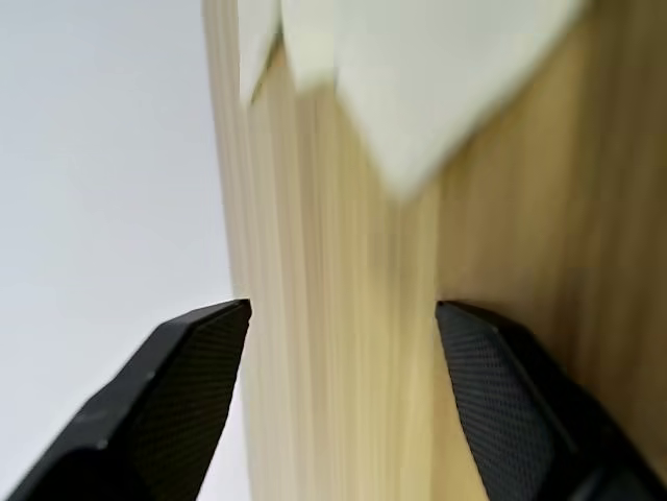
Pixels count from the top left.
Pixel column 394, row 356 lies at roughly 13.9 cm from the camera.
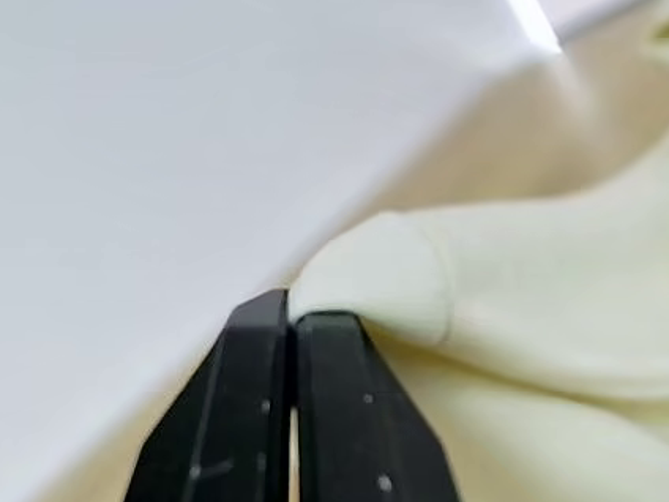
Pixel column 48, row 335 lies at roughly 44.5 cm from the camera.
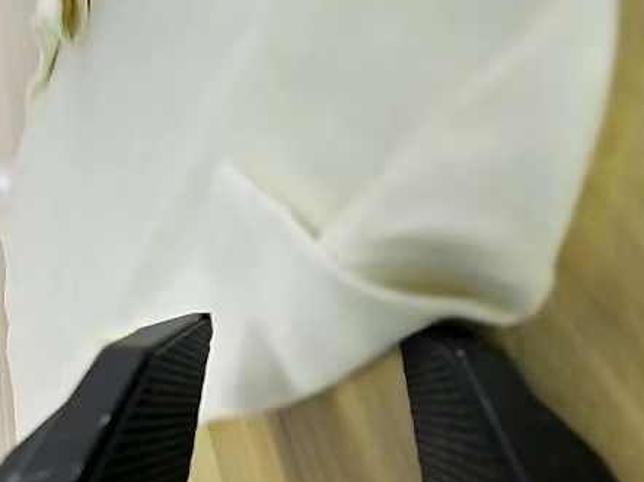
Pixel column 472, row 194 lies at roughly 8.3 cm from the camera.
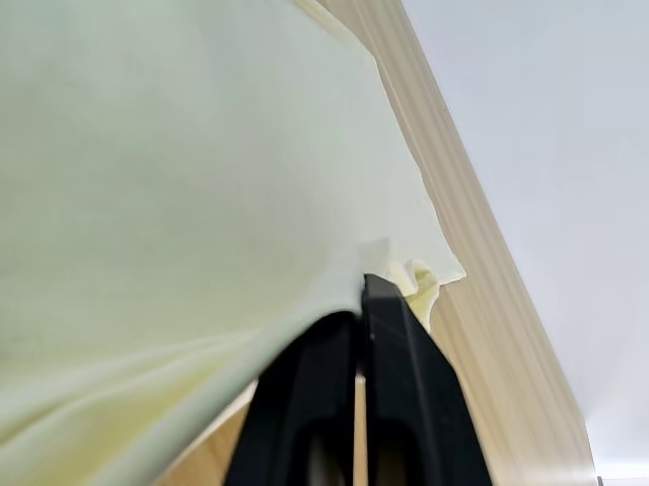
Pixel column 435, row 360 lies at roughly 6.2 cm from the camera.
